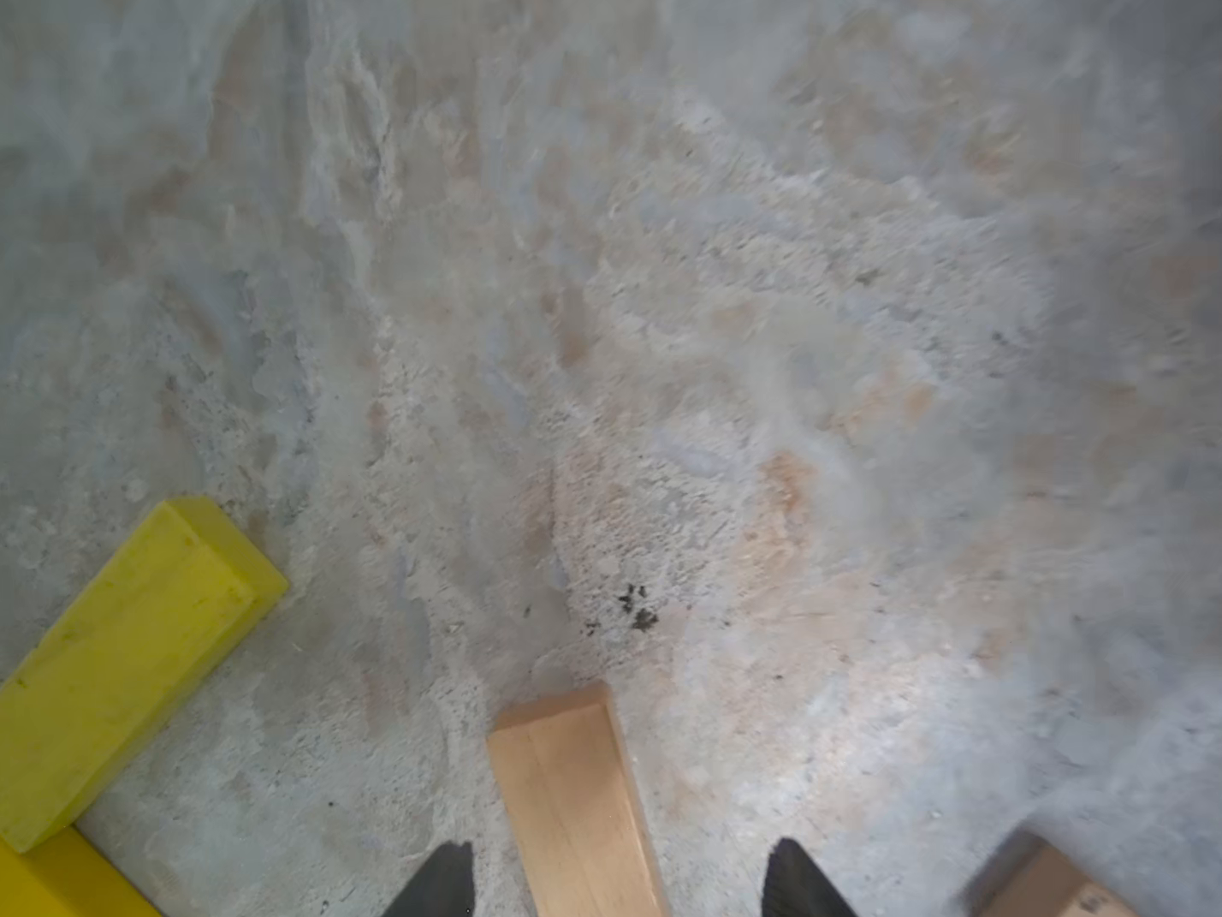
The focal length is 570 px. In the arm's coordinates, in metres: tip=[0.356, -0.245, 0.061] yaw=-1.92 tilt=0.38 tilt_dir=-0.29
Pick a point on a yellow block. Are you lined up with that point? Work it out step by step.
Yellow block: pixel (184, 589)
Where the gripper would land: (624, 768)
Offset right in the image ≈ -0.095 m
Offset up in the image ≈ 0.038 m
Image right, in the arm's axes = (cos(yaw), sin(yaw)) = (cos(-1.92), sin(-1.92)) = (-0.342, -0.940)
Image up, in the arm's axes = (-sin(yaw), cos(yaw)) = (0.940, -0.342)
Move = offset right × image right + offset up × image up = -0.095 × (-0.342, -0.940) + 0.038 × (0.940, -0.342) = (0.068, 0.076) m
Goal = tip + move = (0.356, -0.245) + (0.068, 0.076) = (0.424, -0.169) m
Distance to move = √(0.068² + 0.076²) = 0.102 m
Lined up (within 0.02 m)? 0.102 ≥ 0.02, so no
